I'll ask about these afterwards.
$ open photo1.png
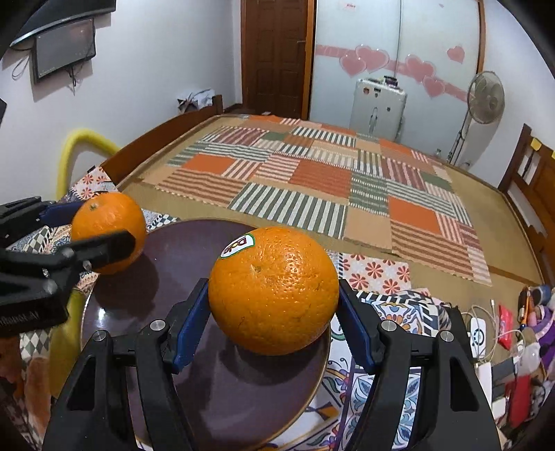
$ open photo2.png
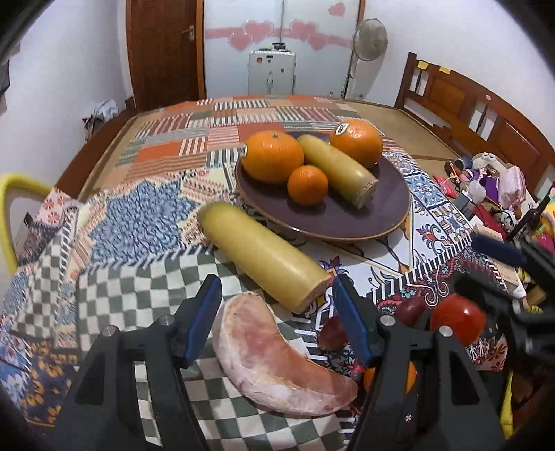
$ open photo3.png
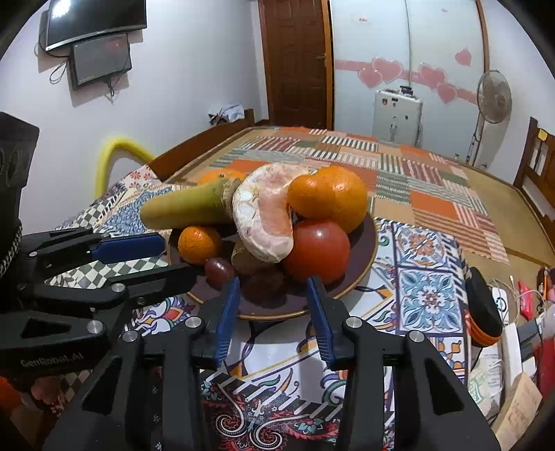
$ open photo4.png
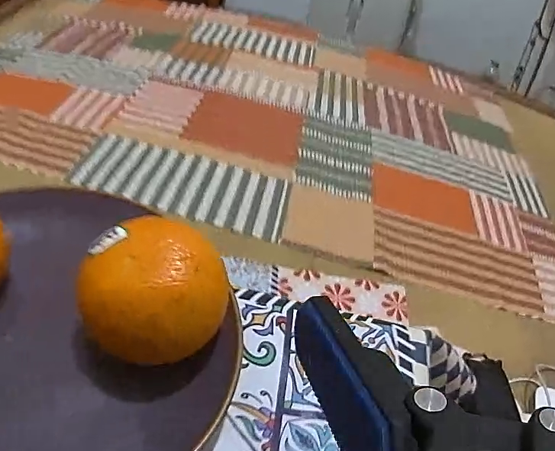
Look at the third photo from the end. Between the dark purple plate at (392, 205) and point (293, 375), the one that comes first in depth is point (293, 375).
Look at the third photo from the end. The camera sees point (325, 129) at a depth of 80.6 centimeters.
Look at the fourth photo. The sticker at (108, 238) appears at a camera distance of 19.3 centimeters.
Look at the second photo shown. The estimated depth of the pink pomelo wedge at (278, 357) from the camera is 10.5 centimeters.
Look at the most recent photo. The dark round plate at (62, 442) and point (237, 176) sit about 51.0 centimeters from each other.
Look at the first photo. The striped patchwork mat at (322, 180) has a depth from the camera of 62.7 centimeters.
